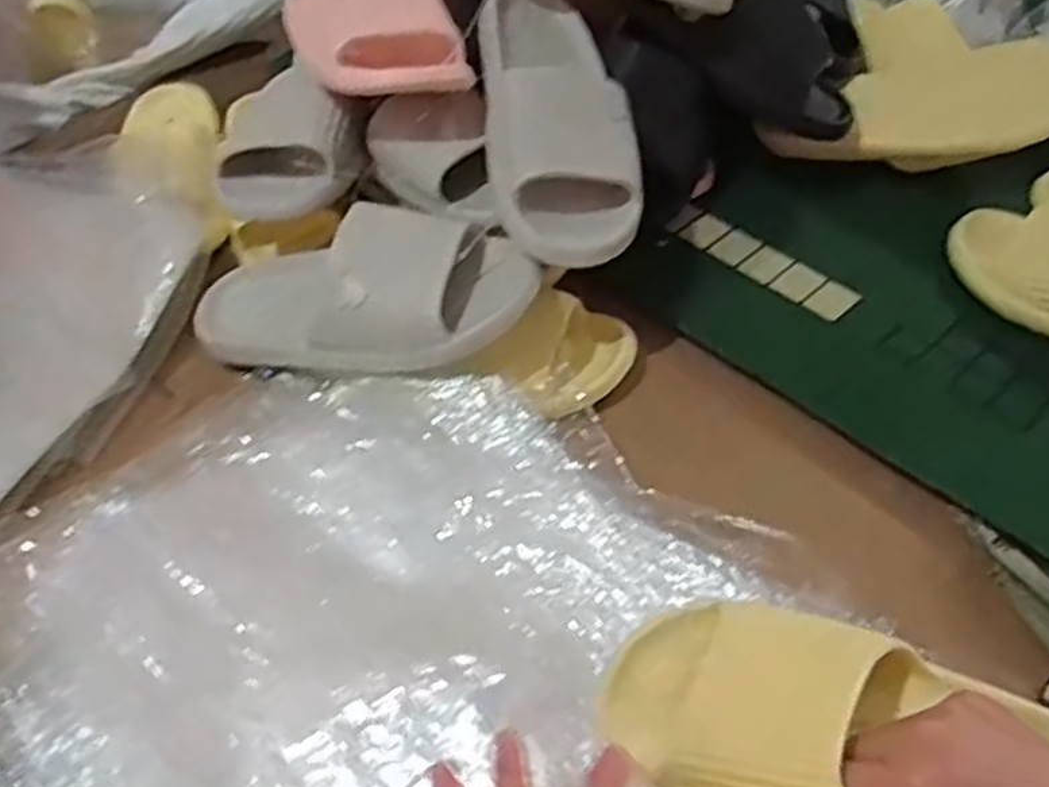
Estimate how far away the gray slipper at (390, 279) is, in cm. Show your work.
Edges: (206, 292), (539, 292)
Actual size parallel to the image plane: about 23.3 cm
Size in the image = 539 - 206 = 333 px
Focal length: about 930 px
Distance = focal length * actual size / size in the image = 930 * 23.3 / 333 = 65.1 cm
